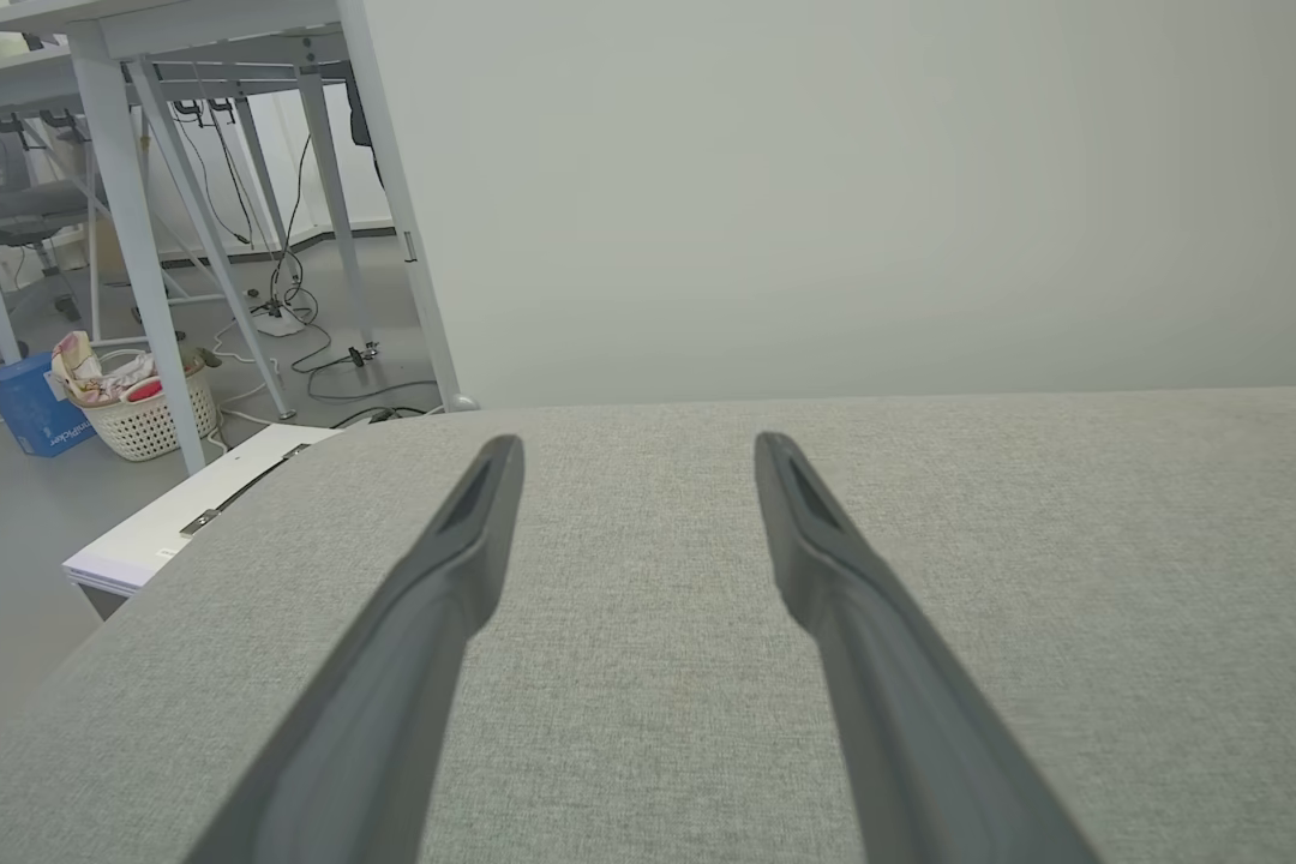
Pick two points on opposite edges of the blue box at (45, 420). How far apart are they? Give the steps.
True size ≈ 22.0 cm
Opposite edges: (12, 364), (64, 451)
Size in pixels = sqrt((64 - 12)^2 + (451 - 364)^2) = 101 px
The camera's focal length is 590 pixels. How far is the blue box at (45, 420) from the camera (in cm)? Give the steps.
Depth = focal length * true size / size in pixels = 590 * 22.0 / 101 = 128.5 cm
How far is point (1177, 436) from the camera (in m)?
0.34
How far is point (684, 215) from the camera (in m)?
0.60
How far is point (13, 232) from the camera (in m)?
1.88
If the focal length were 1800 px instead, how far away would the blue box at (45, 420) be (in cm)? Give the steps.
Depth = focal length * true size / size in pixels = 1800 * 22.0 / 101 = 392.1 cm
